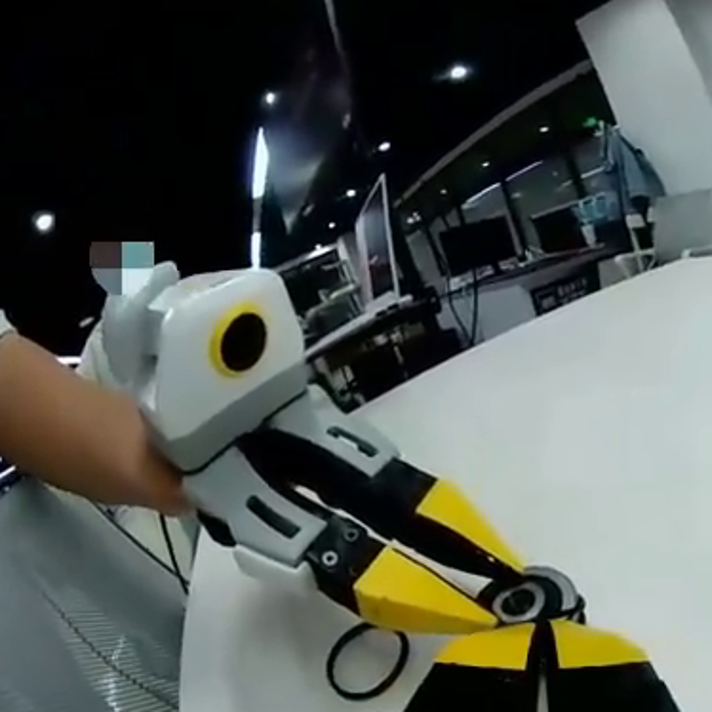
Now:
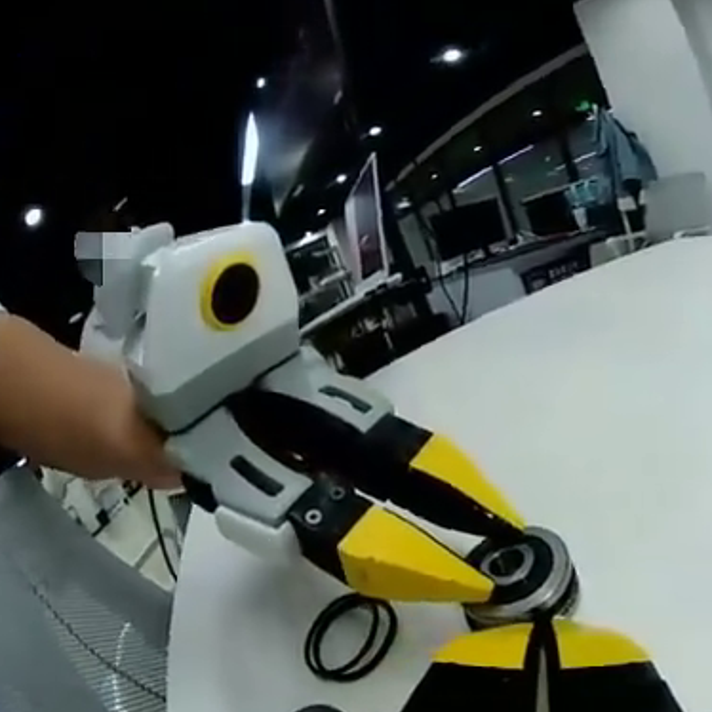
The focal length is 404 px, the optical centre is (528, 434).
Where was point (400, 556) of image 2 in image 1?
[413, 596]
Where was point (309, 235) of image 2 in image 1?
[319, 248]
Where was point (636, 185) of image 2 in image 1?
[644, 202]
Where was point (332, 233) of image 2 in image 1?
[342, 246]
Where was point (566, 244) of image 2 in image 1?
[575, 261]
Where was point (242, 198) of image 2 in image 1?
[253, 211]
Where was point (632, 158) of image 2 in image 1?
[640, 175]
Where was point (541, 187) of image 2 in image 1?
[550, 203]
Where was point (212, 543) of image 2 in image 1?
[225, 563]
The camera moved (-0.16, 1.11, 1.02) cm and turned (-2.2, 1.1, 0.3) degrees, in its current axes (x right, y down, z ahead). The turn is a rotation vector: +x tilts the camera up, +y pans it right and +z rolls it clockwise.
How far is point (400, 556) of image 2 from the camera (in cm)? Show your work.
Match in image 1: (413, 596)
Lens distortion: too large to triangulate
Depth ≈ 11.2 cm
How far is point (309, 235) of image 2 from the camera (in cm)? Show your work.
Match in image 1: (319, 248)
Lens distortion: too large to triangulate
Depth ≈ 389.1 cm
